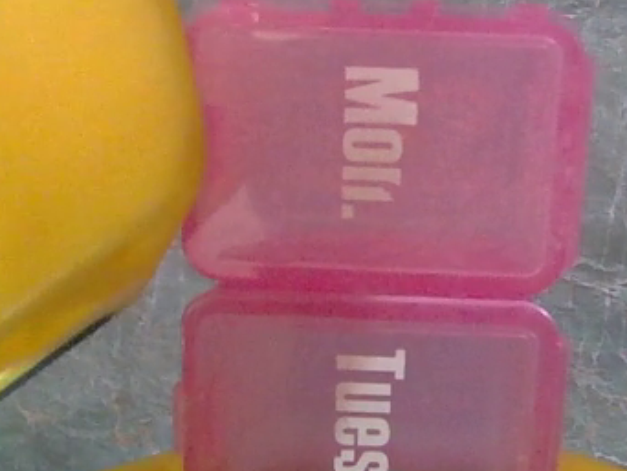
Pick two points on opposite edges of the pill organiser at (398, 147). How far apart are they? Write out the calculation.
Physical span ≈ 2.8 cm
Opposite edges: (380, 291), (392, 5)
Span in pixels = sqrt((392 - 380)^2 + (291 - 5)^2) = 286 px
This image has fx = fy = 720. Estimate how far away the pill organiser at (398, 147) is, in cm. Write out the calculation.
Distance from the camera = focal length * physical span / span in pixels = 720 * 2.8 / 286 = 7.0 cm
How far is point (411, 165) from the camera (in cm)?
6.9
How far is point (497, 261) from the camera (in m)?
0.07
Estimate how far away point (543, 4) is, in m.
0.25
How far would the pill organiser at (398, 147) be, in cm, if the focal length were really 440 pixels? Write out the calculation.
Distance from the camera = focal length * physical span / span in pixels = 440 * 2.8 / 286 = 4.3 cm
